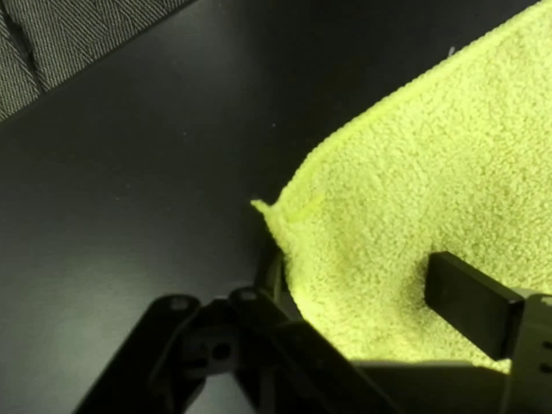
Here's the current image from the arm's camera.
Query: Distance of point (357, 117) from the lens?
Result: 15.1cm.
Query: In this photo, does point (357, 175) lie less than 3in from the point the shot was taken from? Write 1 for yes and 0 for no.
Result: 0
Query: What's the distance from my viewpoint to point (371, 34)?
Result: 14.8cm.
